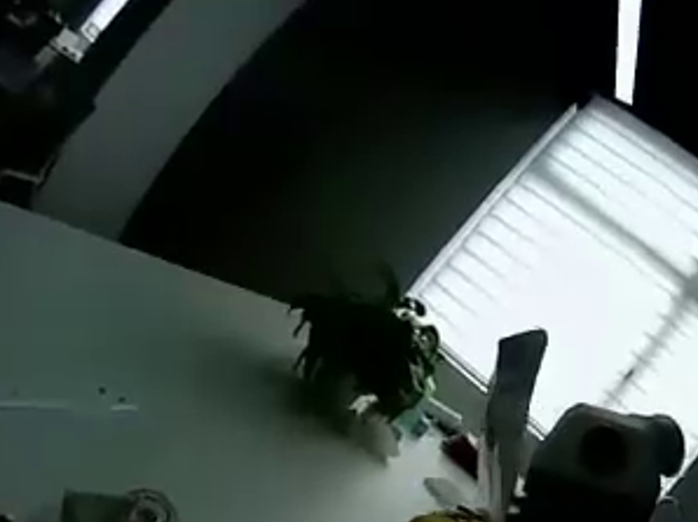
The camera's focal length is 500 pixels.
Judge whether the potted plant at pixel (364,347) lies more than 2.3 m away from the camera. no
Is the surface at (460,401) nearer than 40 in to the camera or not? no
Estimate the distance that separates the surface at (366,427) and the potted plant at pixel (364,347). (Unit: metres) around 0.206 m
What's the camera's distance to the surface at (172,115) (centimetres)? around 281.8 cm
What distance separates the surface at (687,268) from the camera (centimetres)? around 217.9 cm
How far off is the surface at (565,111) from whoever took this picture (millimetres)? around 2640 mm
